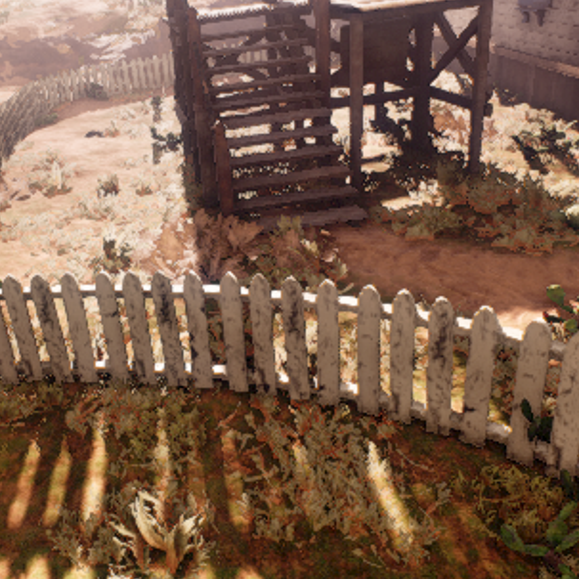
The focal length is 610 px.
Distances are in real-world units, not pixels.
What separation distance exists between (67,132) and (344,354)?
35.8ft

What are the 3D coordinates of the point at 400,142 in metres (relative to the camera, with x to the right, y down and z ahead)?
(1.76, -2.48, 10.58)

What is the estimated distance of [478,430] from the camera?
4290mm

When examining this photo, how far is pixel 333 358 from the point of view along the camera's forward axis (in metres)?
4.51

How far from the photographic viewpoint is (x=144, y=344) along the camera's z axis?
4.79m

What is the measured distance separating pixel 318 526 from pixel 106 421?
185 centimetres

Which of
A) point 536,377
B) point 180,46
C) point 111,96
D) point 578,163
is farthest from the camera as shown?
point 111,96

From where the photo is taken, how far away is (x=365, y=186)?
899 cm

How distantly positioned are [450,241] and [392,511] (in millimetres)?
3875

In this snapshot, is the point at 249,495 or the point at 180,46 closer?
the point at 249,495

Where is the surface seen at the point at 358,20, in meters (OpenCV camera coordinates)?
(0.78, -3.27, 7.47)

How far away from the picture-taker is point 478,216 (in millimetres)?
7780

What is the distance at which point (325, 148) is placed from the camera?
7.89 metres

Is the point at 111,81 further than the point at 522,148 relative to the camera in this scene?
Yes

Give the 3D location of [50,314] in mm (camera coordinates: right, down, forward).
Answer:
(-1929, 200, 4675)

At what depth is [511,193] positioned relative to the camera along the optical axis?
8.36 meters

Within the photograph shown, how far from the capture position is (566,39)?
1076 cm

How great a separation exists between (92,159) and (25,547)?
898cm

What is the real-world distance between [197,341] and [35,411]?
1446 millimetres

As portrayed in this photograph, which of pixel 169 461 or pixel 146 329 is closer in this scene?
pixel 169 461

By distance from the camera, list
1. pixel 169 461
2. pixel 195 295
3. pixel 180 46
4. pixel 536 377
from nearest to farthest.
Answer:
pixel 536 377
pixel 169 461
pixel 195 295
pixel 180 46

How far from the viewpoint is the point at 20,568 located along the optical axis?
3476mm

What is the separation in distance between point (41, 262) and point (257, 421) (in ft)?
13.2
